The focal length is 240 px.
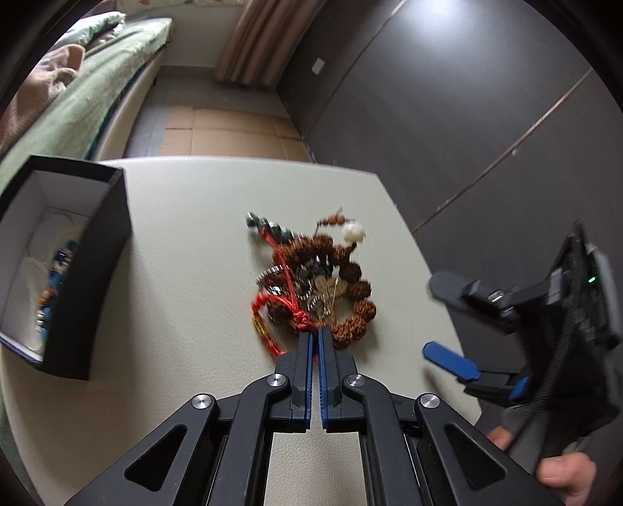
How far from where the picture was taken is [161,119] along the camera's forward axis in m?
0.76

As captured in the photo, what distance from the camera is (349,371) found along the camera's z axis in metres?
0.09

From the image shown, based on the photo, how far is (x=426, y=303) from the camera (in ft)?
0.80

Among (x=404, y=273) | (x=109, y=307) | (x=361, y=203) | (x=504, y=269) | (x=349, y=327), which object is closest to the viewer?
(x=109, y=307)

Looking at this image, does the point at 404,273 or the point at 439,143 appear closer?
the point at 404,273

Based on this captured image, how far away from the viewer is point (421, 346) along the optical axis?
0.702 ft

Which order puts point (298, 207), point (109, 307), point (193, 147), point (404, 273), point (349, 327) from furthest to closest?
point (193, 147)
point (404, 273)
point (298, 207)
point (349, 327)
point (109, 307)

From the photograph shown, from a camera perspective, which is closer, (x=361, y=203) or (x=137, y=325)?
(x=137, y=325)

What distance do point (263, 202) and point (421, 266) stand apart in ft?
0.64

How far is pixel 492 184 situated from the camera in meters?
0.43

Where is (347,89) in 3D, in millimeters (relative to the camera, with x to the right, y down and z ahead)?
(142, -755, 785)

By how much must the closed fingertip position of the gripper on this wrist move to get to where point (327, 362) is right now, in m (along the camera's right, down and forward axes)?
(0.006, 0.003, -0.038)

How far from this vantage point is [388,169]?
2.304ft

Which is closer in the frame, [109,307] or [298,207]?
[109,307]

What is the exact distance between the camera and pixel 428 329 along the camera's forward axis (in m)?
0.23

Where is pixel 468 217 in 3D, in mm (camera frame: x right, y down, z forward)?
(394, -134, 506)

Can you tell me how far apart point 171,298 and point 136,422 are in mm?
85

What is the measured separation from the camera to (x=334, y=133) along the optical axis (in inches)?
35.26

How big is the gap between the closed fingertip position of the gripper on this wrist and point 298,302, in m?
0.04

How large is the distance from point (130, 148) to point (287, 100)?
38.34 inches

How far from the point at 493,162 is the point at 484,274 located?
28.0 centimetres

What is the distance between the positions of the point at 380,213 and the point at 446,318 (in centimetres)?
15.1

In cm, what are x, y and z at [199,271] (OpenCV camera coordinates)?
(-7.9, 0.1, 15.4)

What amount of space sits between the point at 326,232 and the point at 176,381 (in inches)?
6.97

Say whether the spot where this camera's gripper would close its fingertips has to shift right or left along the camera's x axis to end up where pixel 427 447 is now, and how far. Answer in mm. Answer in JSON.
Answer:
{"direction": "right", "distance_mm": 33}

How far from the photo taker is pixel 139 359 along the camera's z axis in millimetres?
109

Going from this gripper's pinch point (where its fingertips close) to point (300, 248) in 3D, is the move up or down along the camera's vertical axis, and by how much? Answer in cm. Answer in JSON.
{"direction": "up", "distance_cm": 5.1}
